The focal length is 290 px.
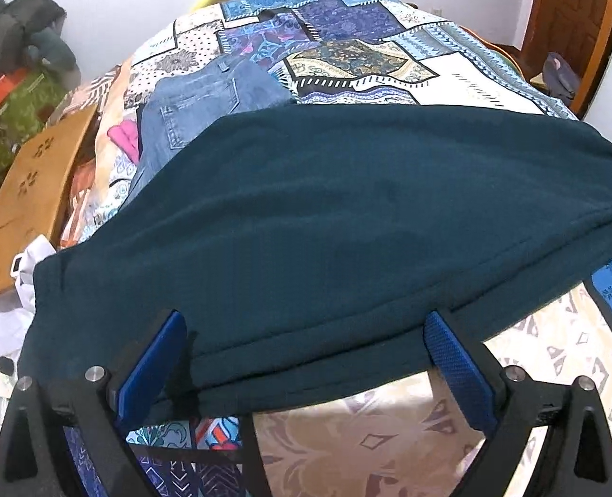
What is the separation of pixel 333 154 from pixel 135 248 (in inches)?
6.50

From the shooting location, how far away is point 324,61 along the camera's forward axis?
0.38 m

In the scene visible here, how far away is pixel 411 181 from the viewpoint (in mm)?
174

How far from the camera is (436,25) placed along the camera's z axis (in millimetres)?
453

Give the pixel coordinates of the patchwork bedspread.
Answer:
[399, 61]

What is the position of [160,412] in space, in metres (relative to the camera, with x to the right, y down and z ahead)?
(-0.070, 0.081, 0.114)

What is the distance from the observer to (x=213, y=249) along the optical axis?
0.16 metres

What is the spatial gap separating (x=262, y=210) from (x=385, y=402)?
0.414ft

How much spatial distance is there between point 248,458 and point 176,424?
0.04 m

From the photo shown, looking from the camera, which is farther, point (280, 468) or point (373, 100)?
point (373, 100)

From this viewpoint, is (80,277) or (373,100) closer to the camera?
(80,277)

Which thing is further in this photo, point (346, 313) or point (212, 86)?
point (212, 86)

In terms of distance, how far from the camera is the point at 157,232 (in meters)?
0.19

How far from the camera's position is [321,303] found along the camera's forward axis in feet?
0.42

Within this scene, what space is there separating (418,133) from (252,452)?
249 mm

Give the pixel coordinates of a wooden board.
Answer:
(32, 199)

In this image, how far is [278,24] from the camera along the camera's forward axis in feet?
1.76

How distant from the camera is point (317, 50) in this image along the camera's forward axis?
40.4cm

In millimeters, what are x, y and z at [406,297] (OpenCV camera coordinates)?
(43, 21, 120)
